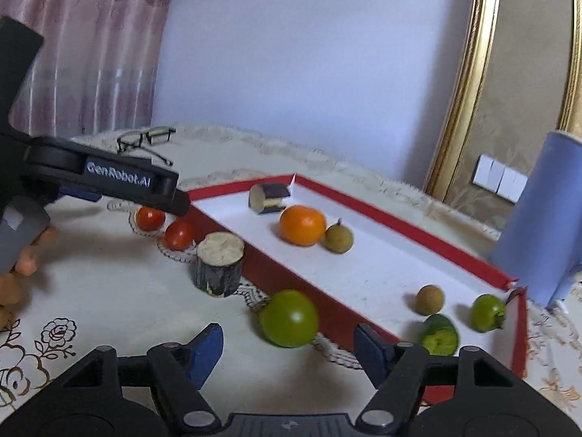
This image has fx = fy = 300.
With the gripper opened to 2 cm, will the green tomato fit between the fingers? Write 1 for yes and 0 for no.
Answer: 0
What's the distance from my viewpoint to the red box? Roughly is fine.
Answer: Approx. 32 cm
